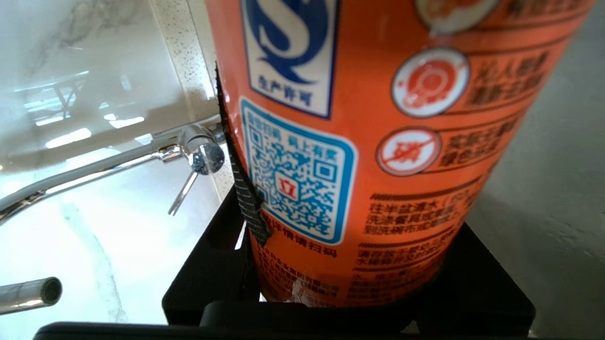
### Depth-wise, the spot at pixel column 558, row 313 or the spot at pixel column 81, row 248: which comes first? Use a full sentence.
Looking at the spot at pixel column 558, row 313 and the spot at pixel column 81, row 248, what sits nearer the lens is the spot at pixel column 558, row 313.

### Depth-wise, the spot at pixel column 158, row 265 or the orange detergent bottle seen at column 378, row 142: which comes first? Use a full sentence.
Looking at the spot at pixel column 158, row 265 and the orange detergent bottle seen at column 378, row 142, what sits nearer the lens is the orange detergent bottle seen at column 378, row 142.

### Depth-wise, the spot at pixel column 44, row 17 or the spot at pixel column 351, row 295: which comes first? Use a full sentence.
Looking at the spot at pixel column 44, row 17 and the spot at pixel column 351, row 295, what sits nearer the lens is the spot at pixel column 351, row 295.

### Depth-wise, the spot at pixel column 569, row 277 or the spot at pixel column 34, row 216: which comes first? Use a full sentence.
Looking at the spot at pixel column 569, row 277 and the spot at pixel column 34, row 216, what sits nearer the lens is the spot at pixel column 569, row 277.

